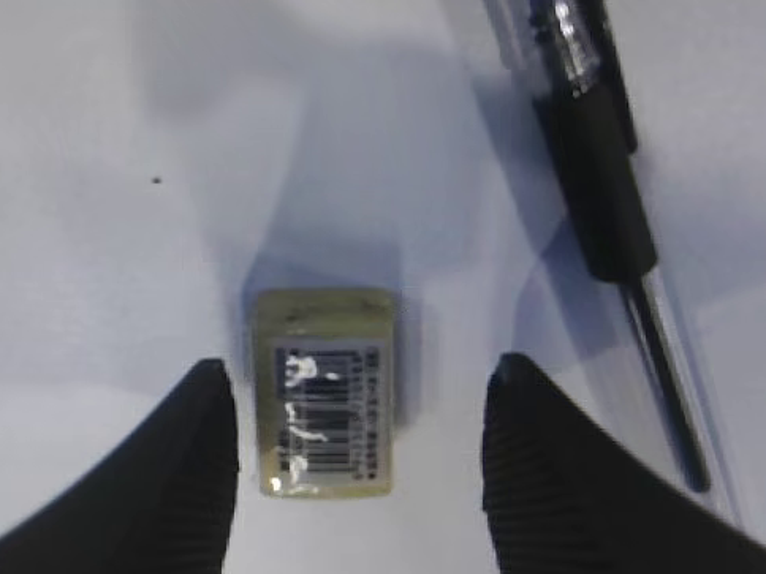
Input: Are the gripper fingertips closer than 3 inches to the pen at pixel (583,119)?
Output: Yep.
